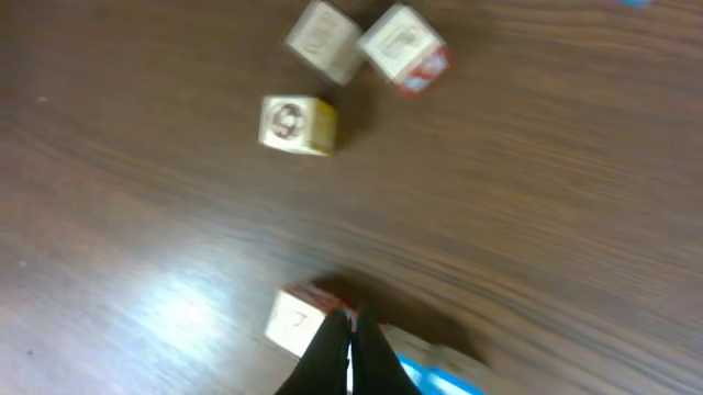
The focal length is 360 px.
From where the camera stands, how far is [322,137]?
0.710ft

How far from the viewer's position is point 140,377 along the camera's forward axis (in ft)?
0.953

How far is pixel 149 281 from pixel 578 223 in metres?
0.304

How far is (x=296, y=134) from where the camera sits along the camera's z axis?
8.12 inches

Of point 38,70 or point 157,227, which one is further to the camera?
point 38,70

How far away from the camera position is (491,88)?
19.6 cm

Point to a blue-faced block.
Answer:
(441, 381)

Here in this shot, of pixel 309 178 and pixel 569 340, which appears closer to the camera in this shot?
pixel 569 340

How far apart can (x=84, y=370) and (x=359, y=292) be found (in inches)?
11.00

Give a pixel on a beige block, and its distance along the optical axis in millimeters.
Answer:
(297, 323), 203 millimeters

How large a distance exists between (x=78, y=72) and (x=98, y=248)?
168 mm

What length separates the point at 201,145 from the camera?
0.897 ft

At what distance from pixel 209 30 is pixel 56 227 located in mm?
243

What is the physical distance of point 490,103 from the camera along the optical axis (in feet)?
0.644

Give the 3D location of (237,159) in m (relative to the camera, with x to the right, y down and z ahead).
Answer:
(-0.081, -0.027, 0.260)

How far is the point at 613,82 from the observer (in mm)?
175

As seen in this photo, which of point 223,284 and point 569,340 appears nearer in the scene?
point 569,340

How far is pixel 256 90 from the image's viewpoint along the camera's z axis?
25.6 cm

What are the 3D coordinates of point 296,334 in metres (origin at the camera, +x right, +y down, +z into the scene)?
(-0.030, 0.079, 0.203)
